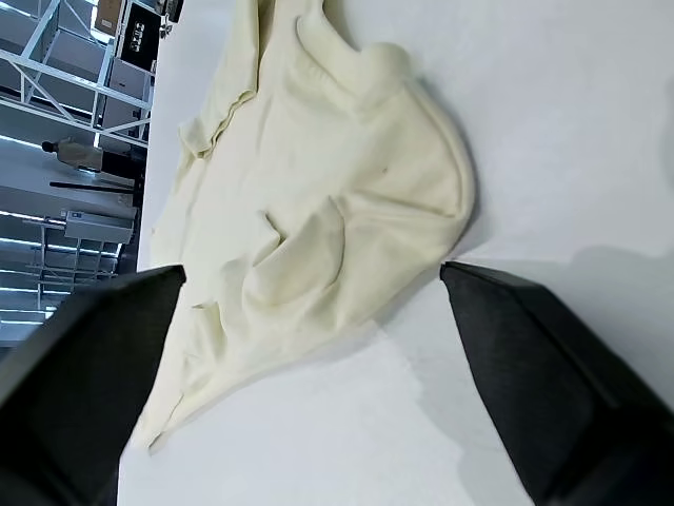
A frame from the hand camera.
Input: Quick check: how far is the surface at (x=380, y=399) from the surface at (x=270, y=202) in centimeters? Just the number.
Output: 14.3
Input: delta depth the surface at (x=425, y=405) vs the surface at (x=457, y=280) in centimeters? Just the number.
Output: 2.6
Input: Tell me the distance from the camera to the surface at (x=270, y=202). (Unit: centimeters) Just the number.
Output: 21.1
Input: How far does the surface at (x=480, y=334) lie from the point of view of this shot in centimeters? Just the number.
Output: 7.7
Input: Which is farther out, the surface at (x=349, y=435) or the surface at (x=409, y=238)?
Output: surface at (x=349, y=435)
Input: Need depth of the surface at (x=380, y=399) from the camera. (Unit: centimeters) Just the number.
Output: 12.3
